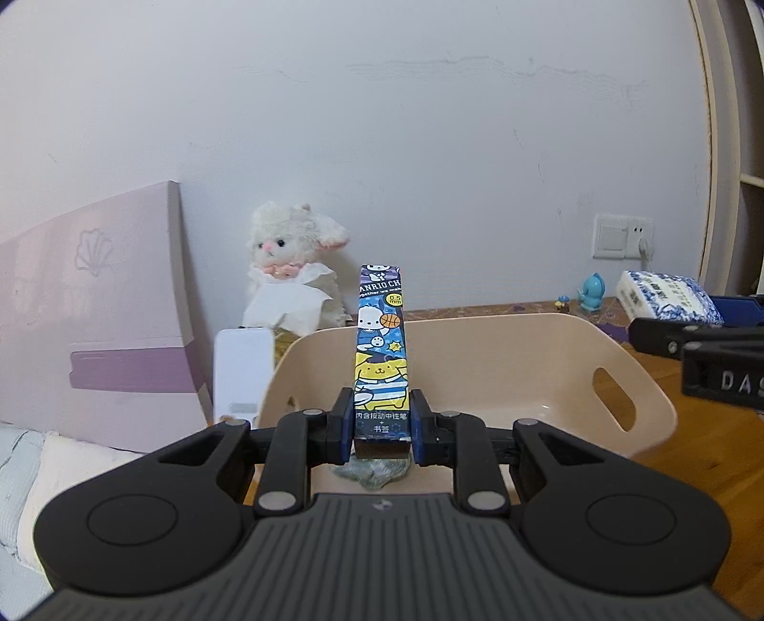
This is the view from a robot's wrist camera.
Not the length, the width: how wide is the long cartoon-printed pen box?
About 2.2 cm.
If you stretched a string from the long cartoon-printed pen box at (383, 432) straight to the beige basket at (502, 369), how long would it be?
About 27.0 cm.
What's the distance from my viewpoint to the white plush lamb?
About 44.9 cm.
